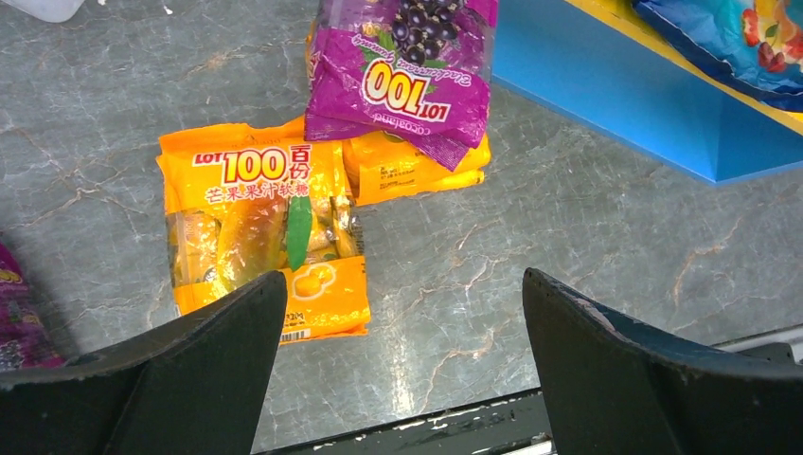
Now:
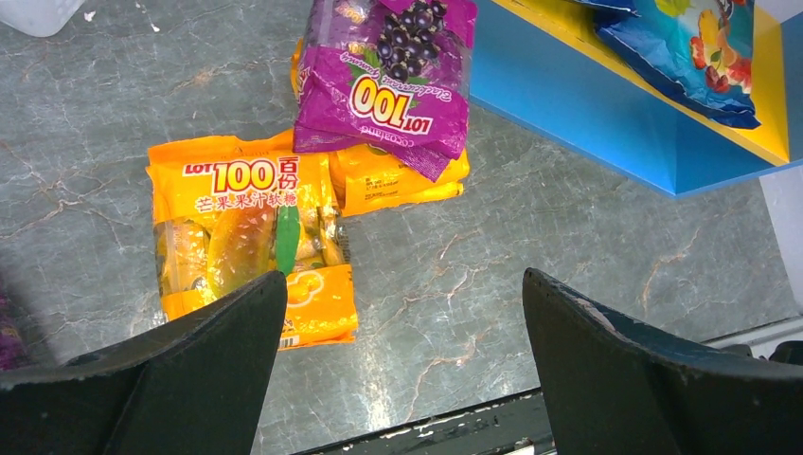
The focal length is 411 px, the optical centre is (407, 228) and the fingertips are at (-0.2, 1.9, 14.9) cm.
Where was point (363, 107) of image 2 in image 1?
[376, 93]
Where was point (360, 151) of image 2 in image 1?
[375, 138]
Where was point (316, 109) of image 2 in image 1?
[327, 96]
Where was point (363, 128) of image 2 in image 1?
[376, 115]
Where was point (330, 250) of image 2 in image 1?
[343, 241]
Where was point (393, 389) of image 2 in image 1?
[407, 380]
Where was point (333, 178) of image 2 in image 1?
[347, 167]
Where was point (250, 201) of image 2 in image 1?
[260, 192]
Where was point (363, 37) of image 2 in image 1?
[377, 17]
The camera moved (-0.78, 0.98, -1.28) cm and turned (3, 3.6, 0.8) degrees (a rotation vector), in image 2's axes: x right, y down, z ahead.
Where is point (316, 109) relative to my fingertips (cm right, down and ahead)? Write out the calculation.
Same point in image 1: (327, 96)
Lens distortion: small
Corrected for the turn = (327, 96) rotated by (-3, -3.6, -0.8) degrees = (300, 119)
Disparity in x = 300 - 316 = -16 px
Pixels from centre = 300 - 407 = -107 px
Depth = (focal length * move right - pixels from centre * move ahead) / disparity = (411 * (-0.78) - (-107) * (-1.28)) / (-16) = (-320.58 - 136.96) / (-16) = -457.54 / (-16) = 28.6 cm
Right of the camera = (x - centre x) * depth / focal length = (316 - 407) * 28.6 / 411 = -6.3 cm
Down from the camera = (y - centre y) * depth / focal length = (109 - 228) * 28.6 / 411 = -8.3 cm
Offset = (right, down, depth) - fingertips = (-6.3, -8.3, 28.6) - (-0.2, 1.9, 14.9) = (-6.1, -10.2, 13.7) cm
Between the fingers? no
